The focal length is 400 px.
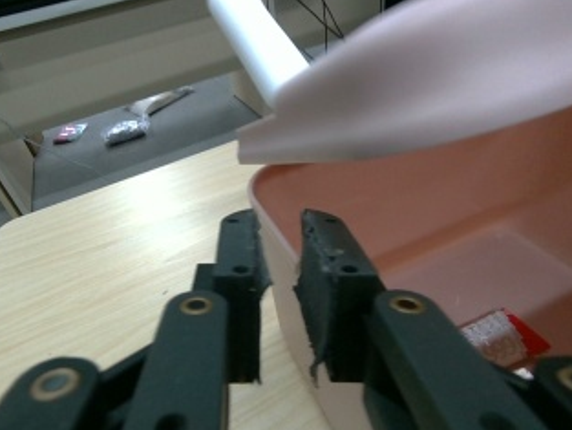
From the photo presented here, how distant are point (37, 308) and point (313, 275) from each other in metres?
0.323

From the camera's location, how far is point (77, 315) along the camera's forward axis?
307 mm

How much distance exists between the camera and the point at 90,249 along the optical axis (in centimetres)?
36.8

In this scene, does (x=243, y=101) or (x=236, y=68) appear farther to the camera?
(x=243, y=101)

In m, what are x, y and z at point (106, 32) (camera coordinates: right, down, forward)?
(-0.622, -0.636, 1.317)

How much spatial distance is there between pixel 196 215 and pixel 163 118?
6.242ft

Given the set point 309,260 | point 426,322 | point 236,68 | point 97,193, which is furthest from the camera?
point 236,68

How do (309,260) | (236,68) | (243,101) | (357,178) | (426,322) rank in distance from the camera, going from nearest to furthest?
(426,322) → (309,260) → (357,178) → (236,68) → (243,101)

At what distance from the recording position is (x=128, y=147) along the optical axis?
1.904 meters

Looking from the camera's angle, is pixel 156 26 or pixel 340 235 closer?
pixel 340 235

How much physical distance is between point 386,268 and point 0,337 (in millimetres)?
309

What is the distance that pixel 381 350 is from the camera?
6.7cm

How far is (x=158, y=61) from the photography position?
4.748ft

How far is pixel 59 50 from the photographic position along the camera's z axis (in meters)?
1.283

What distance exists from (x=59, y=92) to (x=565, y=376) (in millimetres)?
1624

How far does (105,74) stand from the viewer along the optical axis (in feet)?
4.563

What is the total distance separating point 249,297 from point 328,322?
0.62 inches

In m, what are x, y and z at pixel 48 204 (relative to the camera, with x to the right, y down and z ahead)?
(-1.004, -0.046, 1.583)

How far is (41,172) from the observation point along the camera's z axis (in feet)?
5.921

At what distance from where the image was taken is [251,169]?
450 millimetres

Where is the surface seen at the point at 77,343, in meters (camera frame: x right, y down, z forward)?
(-0.158, 0.097, 0.286)

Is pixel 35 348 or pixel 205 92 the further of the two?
pixel 205 92

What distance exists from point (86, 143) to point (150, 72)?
77.6 centimetres
